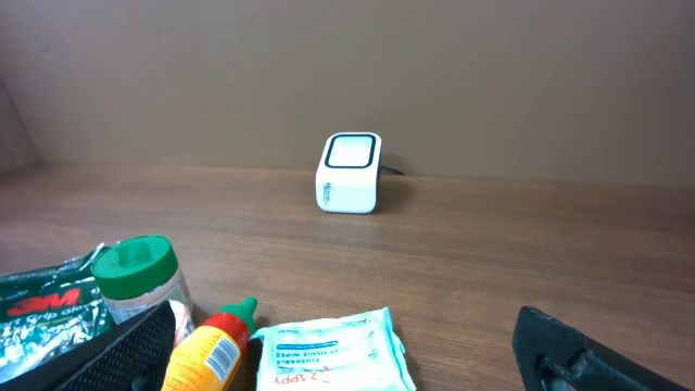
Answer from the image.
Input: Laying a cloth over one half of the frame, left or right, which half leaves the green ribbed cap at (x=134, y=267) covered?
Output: Left.
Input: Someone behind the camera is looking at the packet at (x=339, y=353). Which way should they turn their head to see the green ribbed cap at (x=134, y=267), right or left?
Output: Left.
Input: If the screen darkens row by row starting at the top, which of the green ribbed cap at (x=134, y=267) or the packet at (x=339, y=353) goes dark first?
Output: The green ribbed cap.
